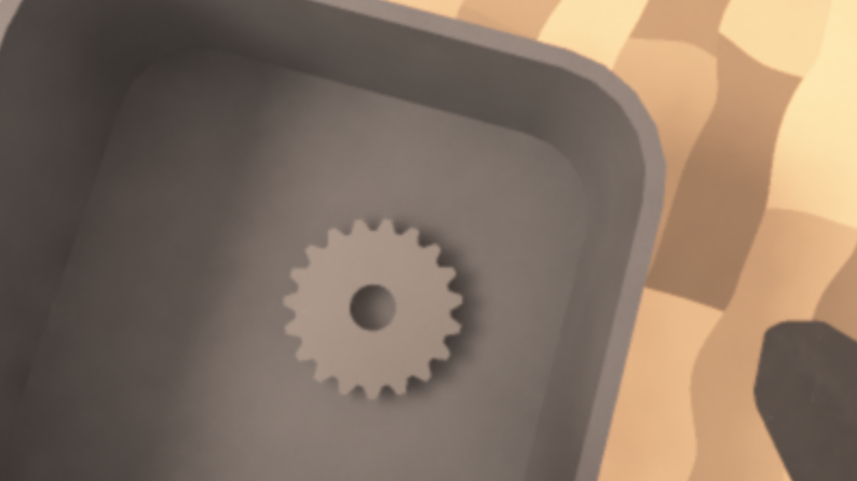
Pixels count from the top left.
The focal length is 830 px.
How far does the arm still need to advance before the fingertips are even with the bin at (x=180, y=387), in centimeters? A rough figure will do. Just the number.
9
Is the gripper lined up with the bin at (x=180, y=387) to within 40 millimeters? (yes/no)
no
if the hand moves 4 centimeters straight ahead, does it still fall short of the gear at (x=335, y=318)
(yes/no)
yes
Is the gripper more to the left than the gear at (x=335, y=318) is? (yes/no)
no
